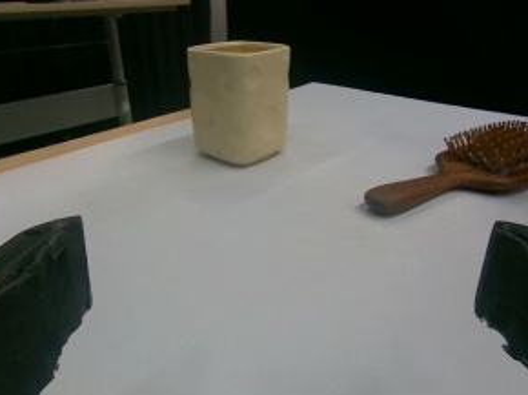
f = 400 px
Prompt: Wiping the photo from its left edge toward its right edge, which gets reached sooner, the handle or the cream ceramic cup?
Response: The cream ceramic cup

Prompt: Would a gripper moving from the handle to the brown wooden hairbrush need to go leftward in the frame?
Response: No

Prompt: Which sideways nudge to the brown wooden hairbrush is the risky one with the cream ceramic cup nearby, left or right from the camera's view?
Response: Left

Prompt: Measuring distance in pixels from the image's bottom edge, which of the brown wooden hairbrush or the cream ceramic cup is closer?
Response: The brown wooden hairbrush

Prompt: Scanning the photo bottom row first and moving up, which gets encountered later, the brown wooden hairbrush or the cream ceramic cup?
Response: The cream ceramic cup

